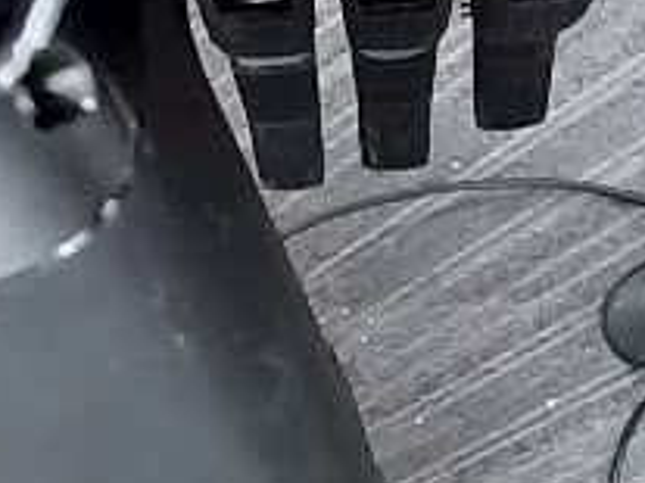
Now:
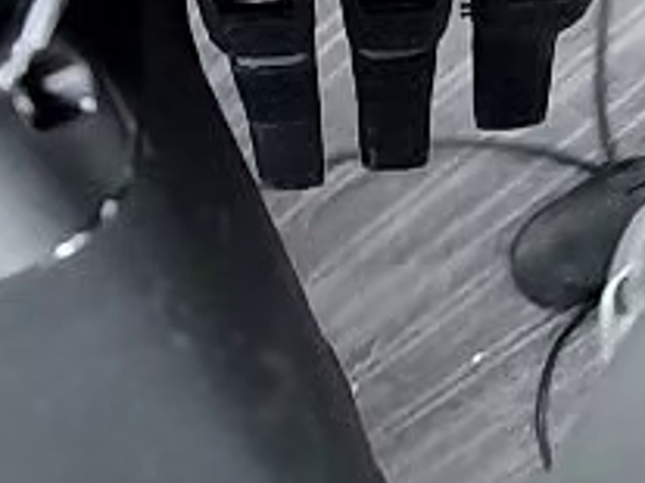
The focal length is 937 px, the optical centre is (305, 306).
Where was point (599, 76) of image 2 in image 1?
out of view
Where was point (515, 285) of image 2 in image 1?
[602, 336]
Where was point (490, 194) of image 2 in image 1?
[583, 239]
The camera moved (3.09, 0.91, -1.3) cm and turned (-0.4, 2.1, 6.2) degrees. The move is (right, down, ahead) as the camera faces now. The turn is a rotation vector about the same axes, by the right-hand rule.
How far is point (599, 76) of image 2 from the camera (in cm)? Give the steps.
Match in image 1: out of view, so can't triangulate
Depth by eye ≈ 61.1 cm
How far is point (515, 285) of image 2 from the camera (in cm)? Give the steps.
Match in image 1: (602, 336)
Lens distortion: small
Without the rotation = (602, 336) rotated by (0.4, -2.1, -6.2) degrees = (566, 299)
Disparity in x = 566 − 515 = 51 px
Pixels from centre = 566 − 305 = 261 px
Depth = (focal length × move right − pixels from centre × move ahead) / disparity = (937 × 3.09 − 261 × (-1.3)) / 51 = (2895.33 − (-339.3)) / 51 = 3234.63 / 51 = 63.4 cm
